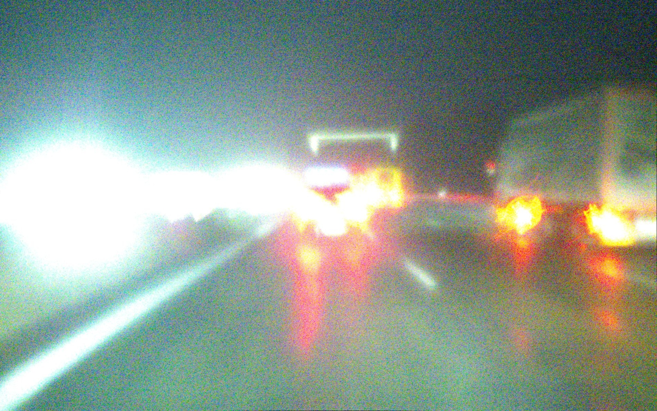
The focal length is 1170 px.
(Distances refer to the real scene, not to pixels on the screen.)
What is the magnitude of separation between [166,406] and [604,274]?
19.7 metres

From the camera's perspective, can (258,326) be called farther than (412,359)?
Yes

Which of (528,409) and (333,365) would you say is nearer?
(528,409)

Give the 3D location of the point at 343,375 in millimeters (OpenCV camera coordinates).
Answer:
(139, 1414, 9584)

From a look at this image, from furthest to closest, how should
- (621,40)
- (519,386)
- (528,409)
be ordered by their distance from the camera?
(621,40)
(519,386)
(528,409)

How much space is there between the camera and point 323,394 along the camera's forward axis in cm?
879

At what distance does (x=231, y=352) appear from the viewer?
35.2 ft

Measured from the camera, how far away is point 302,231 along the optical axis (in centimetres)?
3085

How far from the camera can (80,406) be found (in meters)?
8.24

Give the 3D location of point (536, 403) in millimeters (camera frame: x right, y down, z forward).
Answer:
(1542, 1468, 8592)

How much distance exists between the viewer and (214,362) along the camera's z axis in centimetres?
1024

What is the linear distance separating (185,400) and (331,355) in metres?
2.26

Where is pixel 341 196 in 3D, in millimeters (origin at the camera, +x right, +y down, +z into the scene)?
(398, -119, 30920)

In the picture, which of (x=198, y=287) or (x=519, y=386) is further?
(x=198, y=287)

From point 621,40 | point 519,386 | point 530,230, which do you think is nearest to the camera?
point 519,386

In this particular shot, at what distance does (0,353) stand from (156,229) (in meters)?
12.0

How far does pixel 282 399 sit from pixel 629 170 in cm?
1933

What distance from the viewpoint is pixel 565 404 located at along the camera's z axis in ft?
27.9

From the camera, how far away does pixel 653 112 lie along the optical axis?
26.3m

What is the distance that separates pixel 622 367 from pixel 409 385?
2174mm

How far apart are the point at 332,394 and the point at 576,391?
1892 mm

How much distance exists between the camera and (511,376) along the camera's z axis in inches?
376

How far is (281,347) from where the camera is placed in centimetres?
1097
